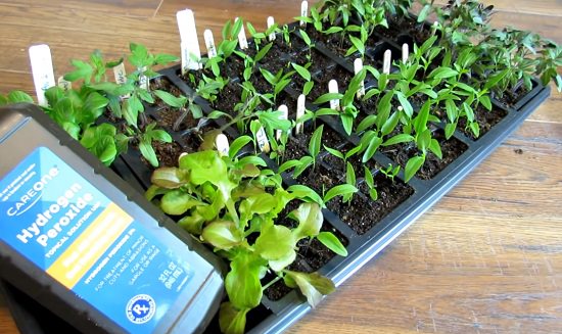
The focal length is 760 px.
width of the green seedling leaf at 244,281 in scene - 3.0 centimetres.
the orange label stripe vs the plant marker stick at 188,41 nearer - The orange label stripe.
